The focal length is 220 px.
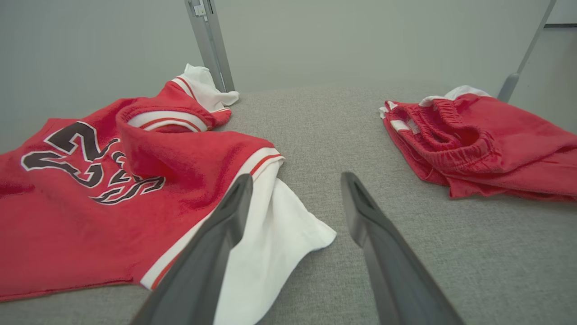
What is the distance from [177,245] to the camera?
0.16 meters

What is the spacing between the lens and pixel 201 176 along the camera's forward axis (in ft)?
0.62

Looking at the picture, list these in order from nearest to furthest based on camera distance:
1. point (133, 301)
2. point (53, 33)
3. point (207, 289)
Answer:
point (207, 289) → point (133, 301) → point (53, 33)

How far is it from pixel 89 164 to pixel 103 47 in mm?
607

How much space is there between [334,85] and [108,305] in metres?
0.41

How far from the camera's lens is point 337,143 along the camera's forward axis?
0.26 metres

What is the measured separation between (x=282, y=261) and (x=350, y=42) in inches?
27.01

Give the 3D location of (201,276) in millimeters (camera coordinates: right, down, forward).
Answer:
(-24, 32, 62)

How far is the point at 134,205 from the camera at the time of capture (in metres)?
0.20

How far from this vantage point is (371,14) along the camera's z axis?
61.0 cm

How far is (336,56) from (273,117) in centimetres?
48.1

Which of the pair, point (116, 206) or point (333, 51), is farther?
point (333, 51)

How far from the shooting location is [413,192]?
19.8 cm

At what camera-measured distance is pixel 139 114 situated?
0.706ft

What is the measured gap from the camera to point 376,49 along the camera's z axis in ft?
2.19

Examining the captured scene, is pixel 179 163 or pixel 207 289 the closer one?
pixel 207 289

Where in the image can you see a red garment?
[473,140]

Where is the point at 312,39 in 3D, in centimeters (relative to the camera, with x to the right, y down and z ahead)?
(7.5, -35.9, 65.1)
